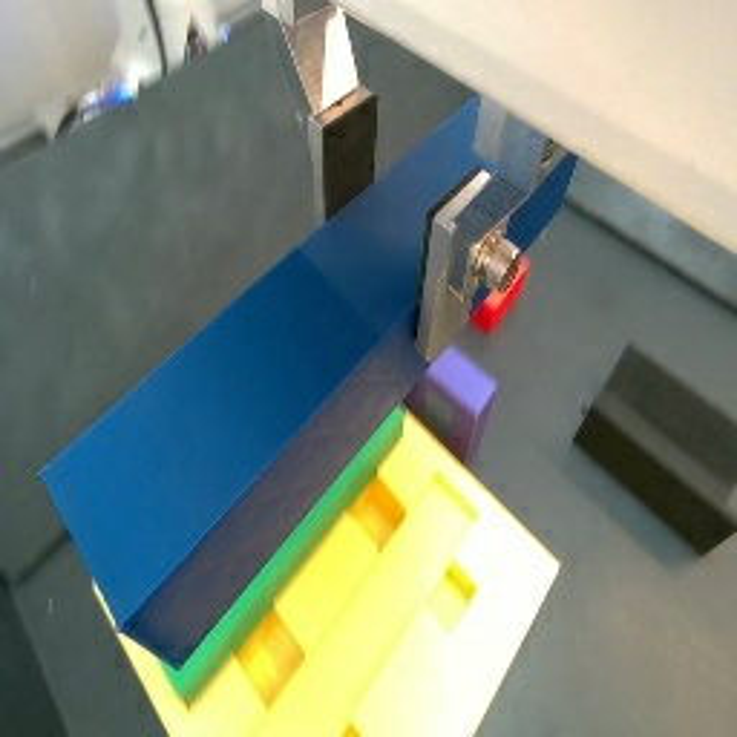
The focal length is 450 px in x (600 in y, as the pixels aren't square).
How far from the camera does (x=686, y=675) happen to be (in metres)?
0.328

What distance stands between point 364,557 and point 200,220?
0.279 m

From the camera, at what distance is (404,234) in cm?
13.8

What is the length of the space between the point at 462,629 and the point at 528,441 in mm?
172

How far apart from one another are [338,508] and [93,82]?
0.782 m

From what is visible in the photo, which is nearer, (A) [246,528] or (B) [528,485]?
(A) [246,528]

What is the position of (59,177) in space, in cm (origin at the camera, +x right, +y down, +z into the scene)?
(-24.7, -12.0, 36.7)

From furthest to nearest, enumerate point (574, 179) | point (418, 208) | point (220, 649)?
point (574, 179) → point (220, 649) → point (418, 208)

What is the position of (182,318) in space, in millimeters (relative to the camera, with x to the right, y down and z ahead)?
(-165, -37, 419)

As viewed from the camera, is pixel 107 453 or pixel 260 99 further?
pixel 260 99

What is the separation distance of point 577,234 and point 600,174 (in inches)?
2.58

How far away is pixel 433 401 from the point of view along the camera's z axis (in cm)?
37.9

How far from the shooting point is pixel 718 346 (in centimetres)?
46.5

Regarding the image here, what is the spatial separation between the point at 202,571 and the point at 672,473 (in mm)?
375

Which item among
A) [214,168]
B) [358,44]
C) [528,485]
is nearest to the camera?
[528,485]

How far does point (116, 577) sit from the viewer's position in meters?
0.091

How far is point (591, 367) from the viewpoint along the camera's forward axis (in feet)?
1.493

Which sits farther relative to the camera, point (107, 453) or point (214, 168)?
point (214, 168)

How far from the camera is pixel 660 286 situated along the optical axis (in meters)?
0.505

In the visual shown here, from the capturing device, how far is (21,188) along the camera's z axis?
0.354 m

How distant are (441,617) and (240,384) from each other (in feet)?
0.855

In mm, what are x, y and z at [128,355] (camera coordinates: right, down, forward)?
(-204, -11, 395)

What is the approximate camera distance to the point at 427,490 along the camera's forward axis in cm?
34.3
